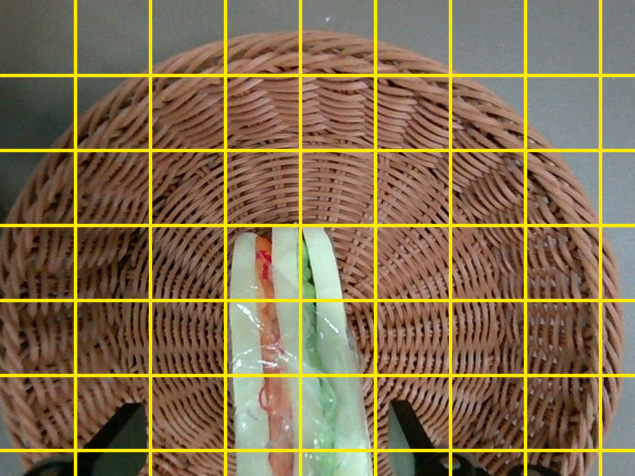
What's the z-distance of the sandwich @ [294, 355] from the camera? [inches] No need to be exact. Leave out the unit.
7

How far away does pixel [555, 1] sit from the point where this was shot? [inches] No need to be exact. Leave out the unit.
9

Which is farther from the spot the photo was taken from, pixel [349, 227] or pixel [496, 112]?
pixel [349, 227]

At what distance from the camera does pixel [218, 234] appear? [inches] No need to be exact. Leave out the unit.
9

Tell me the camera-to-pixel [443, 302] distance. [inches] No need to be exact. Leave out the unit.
9

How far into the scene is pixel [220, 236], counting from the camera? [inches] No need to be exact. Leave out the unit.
9

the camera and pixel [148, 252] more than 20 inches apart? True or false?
False.

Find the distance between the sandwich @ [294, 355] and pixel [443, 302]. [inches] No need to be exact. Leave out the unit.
4

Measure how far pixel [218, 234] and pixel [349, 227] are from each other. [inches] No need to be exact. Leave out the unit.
3

